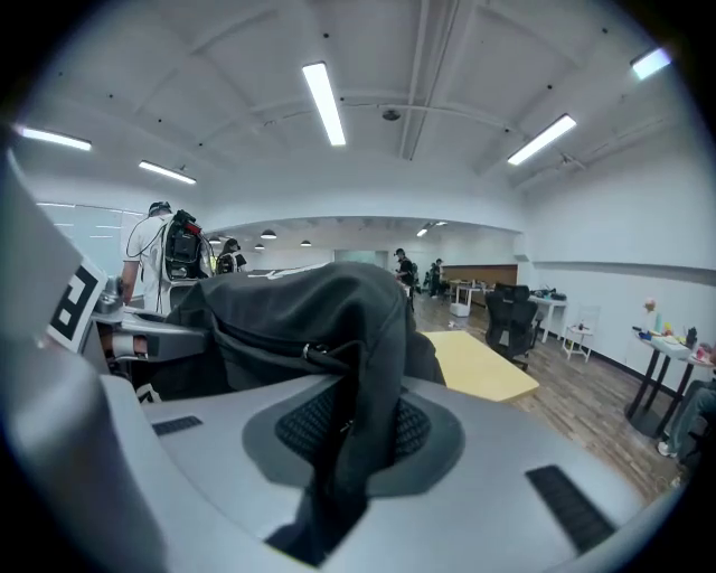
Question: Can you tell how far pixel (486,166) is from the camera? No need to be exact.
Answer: About 257 cm from the camera.

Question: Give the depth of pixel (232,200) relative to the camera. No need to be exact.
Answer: Roughly 327 cm from the viewpoint.

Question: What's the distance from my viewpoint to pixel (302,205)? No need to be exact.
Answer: 323 cm, roughly.

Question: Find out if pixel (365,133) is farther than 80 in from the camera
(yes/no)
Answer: Yes.

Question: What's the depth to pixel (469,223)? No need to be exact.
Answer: Estimated at 309 cm.

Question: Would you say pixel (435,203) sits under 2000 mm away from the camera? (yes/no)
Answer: No.

